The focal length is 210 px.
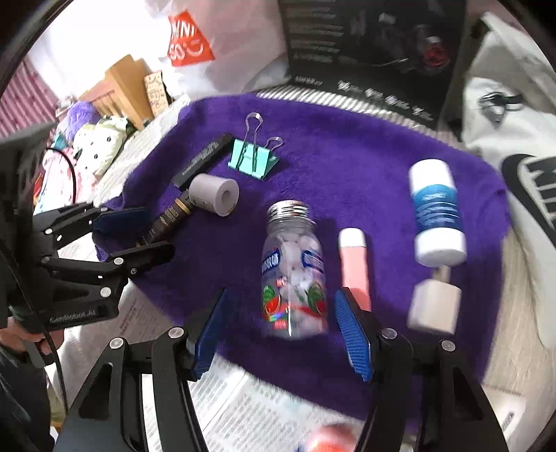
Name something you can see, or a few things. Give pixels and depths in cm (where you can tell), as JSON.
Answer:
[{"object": "clear candy bottle", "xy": [295, 264]}, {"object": "pink lip balm", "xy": [353, 264], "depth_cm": 12.7}, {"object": "blue-and-white tube", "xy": [436, 209], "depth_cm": 11.2}]

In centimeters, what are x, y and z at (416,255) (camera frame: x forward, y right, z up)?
(12.3, 9.0, -1.2)

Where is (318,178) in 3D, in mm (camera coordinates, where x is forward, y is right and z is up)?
(172, 30, 49)

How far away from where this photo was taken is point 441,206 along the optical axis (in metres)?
0.110

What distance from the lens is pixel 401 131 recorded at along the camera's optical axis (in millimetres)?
145

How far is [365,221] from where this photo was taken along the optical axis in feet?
0.491

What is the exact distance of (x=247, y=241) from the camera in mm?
158

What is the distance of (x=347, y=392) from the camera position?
10.2 centimetres

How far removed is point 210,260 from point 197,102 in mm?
200

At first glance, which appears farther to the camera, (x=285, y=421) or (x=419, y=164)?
(x=419, y=164)

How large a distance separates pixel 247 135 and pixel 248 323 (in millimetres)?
179

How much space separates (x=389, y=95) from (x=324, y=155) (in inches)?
5.20

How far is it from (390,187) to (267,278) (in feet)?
0.405

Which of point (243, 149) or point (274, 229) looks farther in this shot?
point (243, 149)

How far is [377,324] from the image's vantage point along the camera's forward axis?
0.080 m

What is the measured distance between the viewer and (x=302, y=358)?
0.118 m

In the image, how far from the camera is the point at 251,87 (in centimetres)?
25.2

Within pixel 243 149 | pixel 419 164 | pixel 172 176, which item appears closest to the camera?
pixel 419 164
